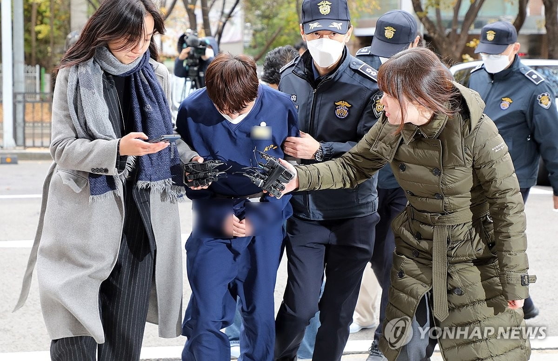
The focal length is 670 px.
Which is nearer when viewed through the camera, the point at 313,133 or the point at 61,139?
the point at 61,139

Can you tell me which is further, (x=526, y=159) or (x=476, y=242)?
(x=526, y=159)

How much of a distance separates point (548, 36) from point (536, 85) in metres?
11.6

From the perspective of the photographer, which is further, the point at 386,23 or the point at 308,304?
the point at 386,23

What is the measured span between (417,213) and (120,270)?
1336 millimetres

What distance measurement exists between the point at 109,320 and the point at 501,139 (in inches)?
74.1

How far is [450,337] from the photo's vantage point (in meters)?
2.87

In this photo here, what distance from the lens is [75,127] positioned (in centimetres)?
277

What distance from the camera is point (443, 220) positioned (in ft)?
9.34

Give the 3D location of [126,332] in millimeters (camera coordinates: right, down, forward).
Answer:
(-682, 680, 2998)

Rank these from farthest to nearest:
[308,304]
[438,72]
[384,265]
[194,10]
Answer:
[194,10]
[384,265]
[308,304]
[438,72]

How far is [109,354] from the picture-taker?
301 centimetres

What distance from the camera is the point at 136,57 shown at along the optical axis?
9.38 ft

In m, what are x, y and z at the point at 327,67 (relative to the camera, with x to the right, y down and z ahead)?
(0.25, -0.57, 3.41)

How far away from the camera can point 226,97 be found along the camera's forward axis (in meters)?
2.90

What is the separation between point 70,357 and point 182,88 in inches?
260

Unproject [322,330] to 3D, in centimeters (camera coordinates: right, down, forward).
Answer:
(22, 77, 344)

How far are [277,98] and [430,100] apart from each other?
2.45 ft

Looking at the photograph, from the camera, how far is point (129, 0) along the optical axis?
2.79 m

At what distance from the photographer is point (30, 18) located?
1157 inches

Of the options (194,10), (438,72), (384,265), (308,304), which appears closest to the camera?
(438,72)

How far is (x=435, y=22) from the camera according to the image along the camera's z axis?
83.0ft

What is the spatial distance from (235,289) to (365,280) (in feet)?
5.08
